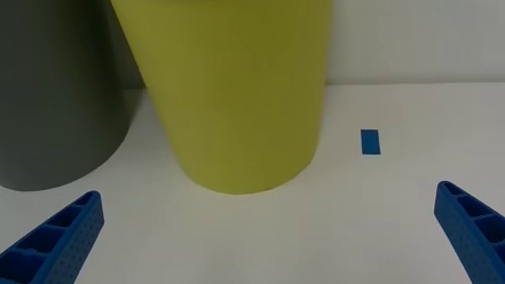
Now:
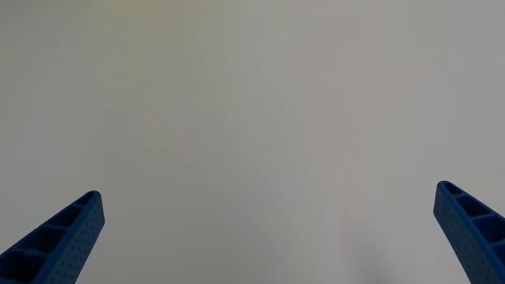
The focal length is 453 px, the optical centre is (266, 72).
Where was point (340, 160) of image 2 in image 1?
out of view
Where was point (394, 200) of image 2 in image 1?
out of view
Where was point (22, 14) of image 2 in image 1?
[109, 214]
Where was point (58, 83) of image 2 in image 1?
out of view
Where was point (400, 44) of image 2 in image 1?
out of view
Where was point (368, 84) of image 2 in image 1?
out of view
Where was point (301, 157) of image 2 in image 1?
out of view
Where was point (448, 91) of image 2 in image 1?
out of view
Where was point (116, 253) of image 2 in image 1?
out of view
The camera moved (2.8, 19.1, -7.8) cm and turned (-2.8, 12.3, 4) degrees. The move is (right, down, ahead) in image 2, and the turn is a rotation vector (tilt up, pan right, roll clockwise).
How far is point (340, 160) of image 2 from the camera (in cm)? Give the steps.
Same point in image 1: out of view, so can't triangulate
Estimated depth: about 31.2 cm
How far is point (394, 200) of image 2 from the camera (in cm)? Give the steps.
Same point in image 1: out of view, so can't triangulate
Estimated depth: about 28.6 cm
